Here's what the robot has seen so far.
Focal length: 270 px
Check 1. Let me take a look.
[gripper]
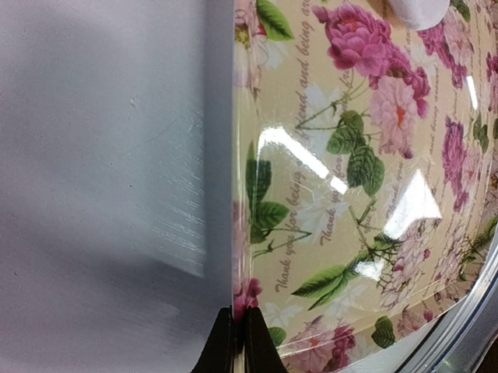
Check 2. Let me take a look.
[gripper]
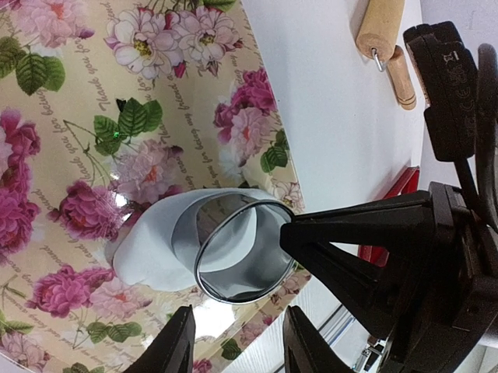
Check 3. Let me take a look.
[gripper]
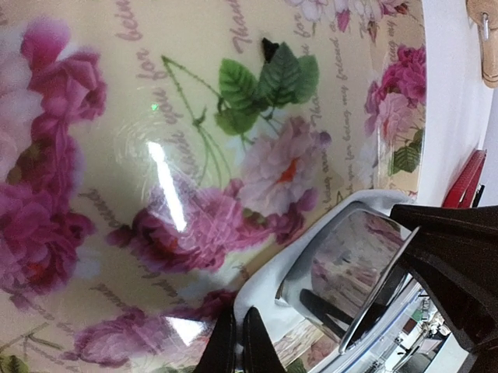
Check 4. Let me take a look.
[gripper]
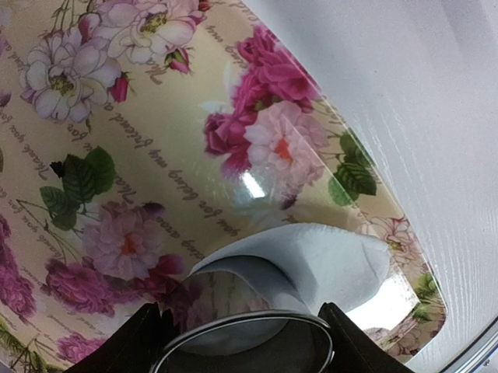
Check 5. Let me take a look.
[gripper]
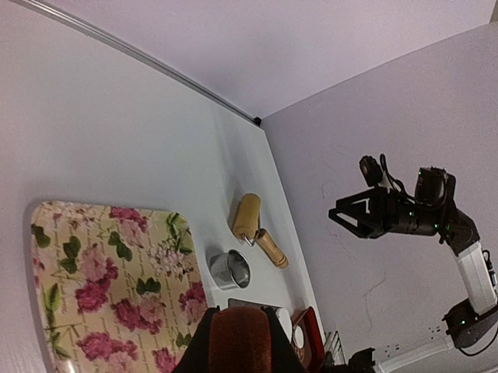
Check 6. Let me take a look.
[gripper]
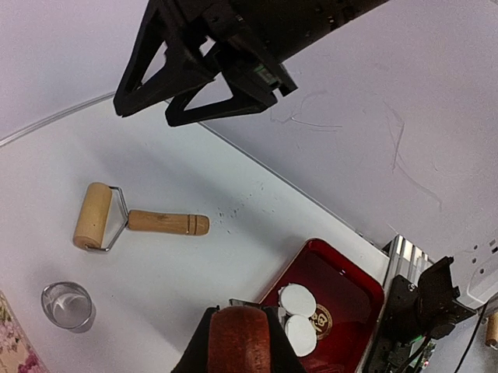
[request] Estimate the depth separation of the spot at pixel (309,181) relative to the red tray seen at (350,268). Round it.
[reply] Roughly 0.13m.
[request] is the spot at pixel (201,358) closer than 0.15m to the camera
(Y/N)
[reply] Y.
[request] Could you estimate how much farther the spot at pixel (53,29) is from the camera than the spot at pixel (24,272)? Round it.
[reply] Roughly 0.12m.
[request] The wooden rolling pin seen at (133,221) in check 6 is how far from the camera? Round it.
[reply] Roughly 0.34m.
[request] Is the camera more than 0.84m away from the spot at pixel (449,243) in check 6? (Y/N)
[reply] N.
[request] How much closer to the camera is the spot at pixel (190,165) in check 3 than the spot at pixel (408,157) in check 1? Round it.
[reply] 0.04m.
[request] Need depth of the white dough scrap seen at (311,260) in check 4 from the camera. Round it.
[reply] Roughly 0.09m.
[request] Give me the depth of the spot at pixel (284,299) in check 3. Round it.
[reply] Roughly 0.10m.
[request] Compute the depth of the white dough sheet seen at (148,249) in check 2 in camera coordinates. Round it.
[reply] Roughly 0.13m.
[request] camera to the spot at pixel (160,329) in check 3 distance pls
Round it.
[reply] Roughly 0.08m.
